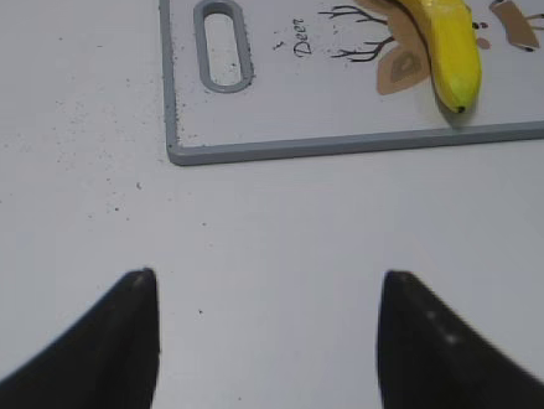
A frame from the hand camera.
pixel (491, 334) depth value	14.0 in
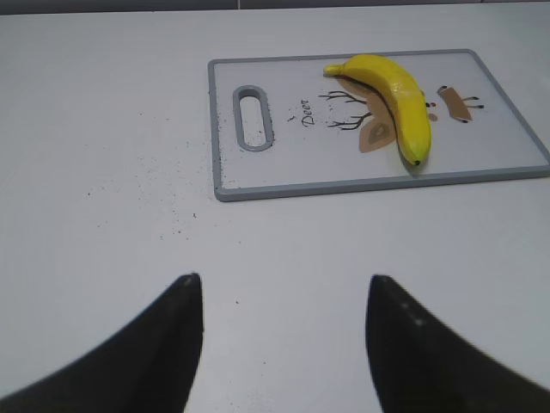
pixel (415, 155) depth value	16.8 in
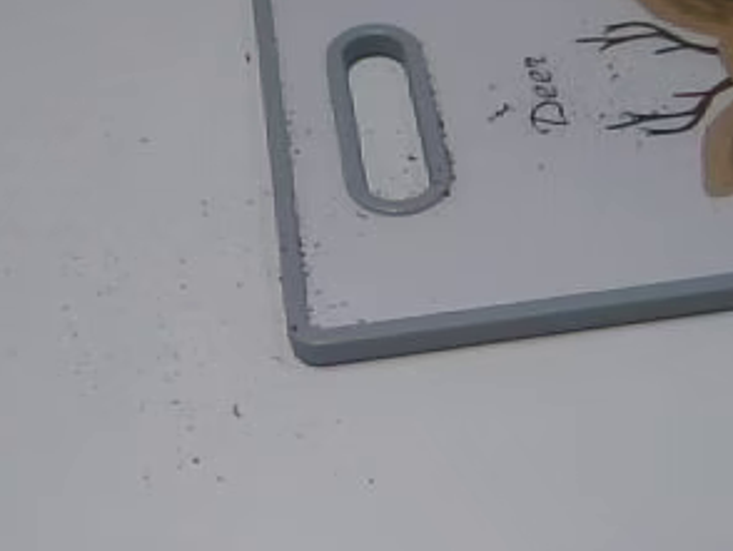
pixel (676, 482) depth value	14.8 in
